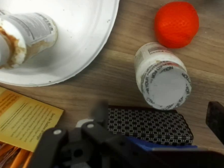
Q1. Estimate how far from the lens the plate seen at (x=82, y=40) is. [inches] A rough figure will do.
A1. Around 8 inches

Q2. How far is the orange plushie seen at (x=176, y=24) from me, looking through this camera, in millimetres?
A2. Around 168 millimetres

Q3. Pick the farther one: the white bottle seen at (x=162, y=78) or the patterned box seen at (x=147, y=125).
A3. The patterned box

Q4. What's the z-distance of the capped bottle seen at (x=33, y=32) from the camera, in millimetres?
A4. Around 157 millimetres

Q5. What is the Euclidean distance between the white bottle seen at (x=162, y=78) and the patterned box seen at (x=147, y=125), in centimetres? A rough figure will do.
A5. Around 9 centimetres

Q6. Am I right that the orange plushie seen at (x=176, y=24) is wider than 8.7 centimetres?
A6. Nope

